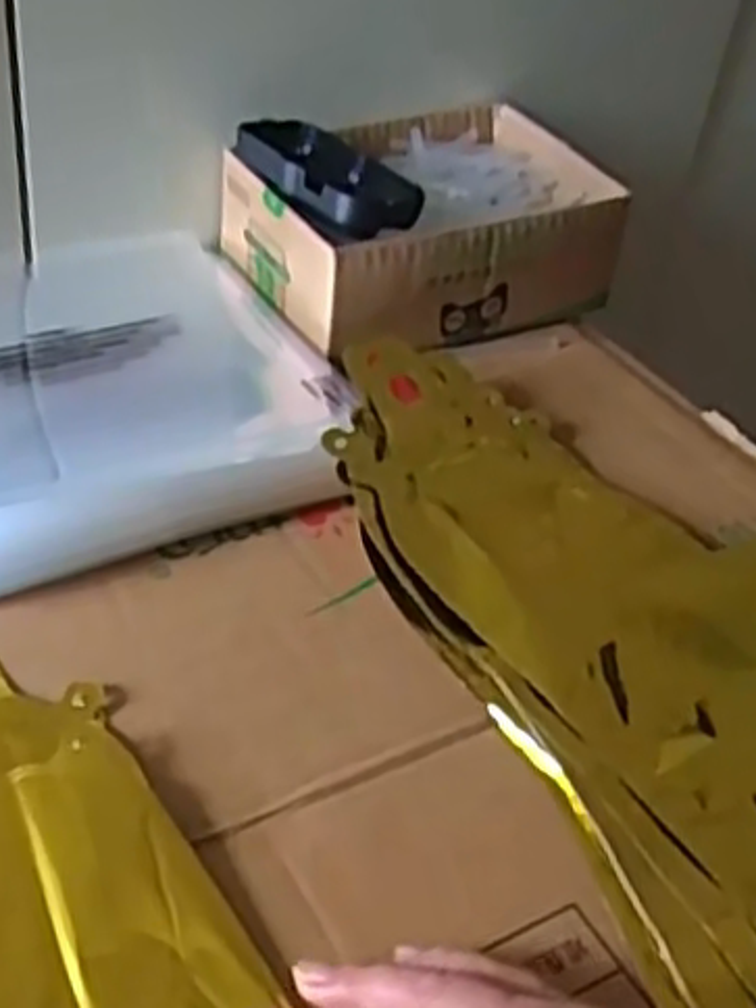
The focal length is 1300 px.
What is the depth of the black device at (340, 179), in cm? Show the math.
Edge pixels: (239, 125), (411, 226)
Real size ≈ 10.1 cm
Size in pixels = √((411 - 239)² + (226 - 125)²) = 199 px
Depth = focal length × real size / size in pixels = 1300 × 10.1 / 199 = 66.0 cm
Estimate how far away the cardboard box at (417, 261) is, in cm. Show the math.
Edge pixels: (233, 266), (630, 194)
Real size ≈ 21.8 cm
Size in pixels = √((630 - 233)² + (266 - 194)²) = 403 px
Depth = focal length × real size / size in pixels = 1300 × 21.8 / 403 = 70.3 cm
